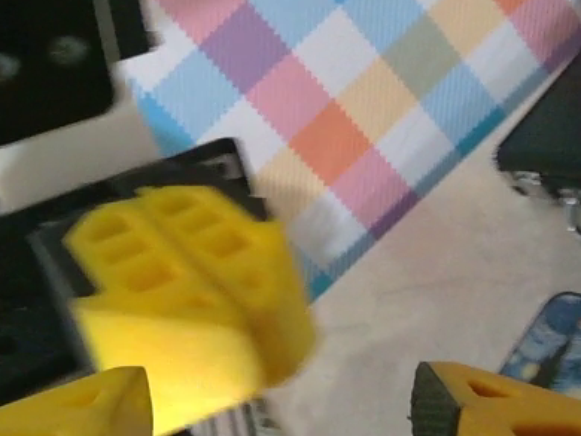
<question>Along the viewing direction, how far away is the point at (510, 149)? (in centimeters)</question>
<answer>The point at (510, 149) sits about 57.9 centimeters away.</answer>
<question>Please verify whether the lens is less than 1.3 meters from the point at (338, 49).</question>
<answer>yes</answer>
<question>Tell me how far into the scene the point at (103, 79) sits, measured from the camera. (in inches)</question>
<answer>The camera is 6.3 inches from the point at (103, 79).</answer>
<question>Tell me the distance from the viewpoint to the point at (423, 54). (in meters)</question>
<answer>Roughly 0.803 meters.</answer>
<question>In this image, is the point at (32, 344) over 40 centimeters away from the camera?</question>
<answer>no</answer>
